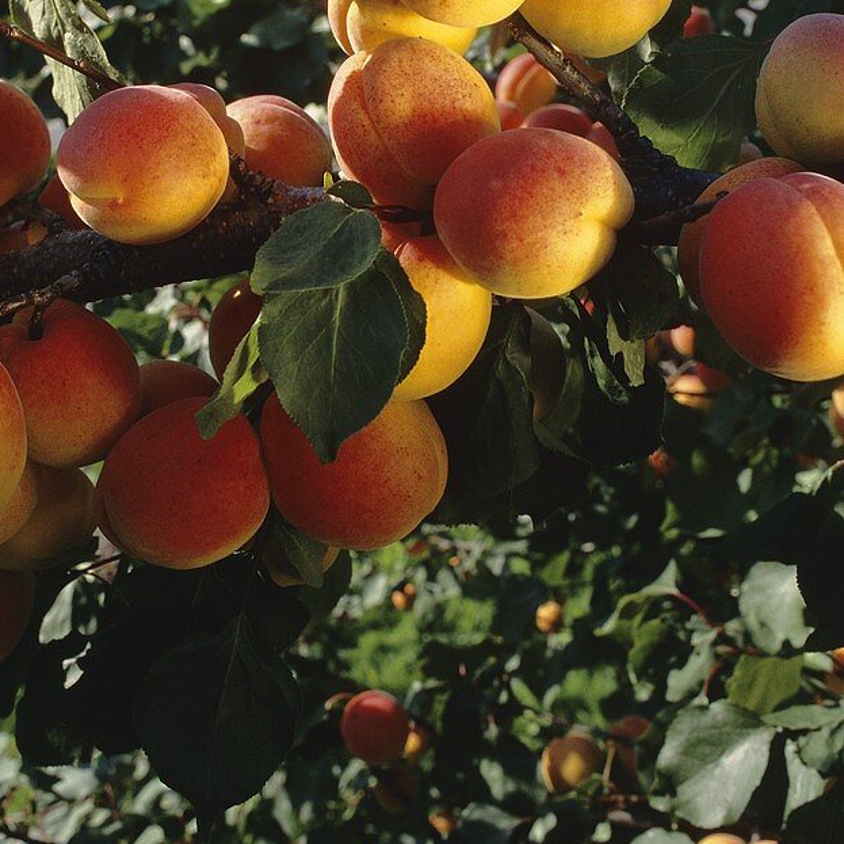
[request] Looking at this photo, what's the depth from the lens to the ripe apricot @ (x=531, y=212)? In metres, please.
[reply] Estimated at 0.322 m.
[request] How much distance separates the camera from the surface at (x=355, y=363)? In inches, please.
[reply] The camera is 12.4 in from the surface at (x=355, y=363).
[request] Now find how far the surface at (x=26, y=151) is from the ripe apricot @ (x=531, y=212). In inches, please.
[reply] About 7.7 in apart.
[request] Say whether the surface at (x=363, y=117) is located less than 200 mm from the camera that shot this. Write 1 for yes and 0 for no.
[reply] 0
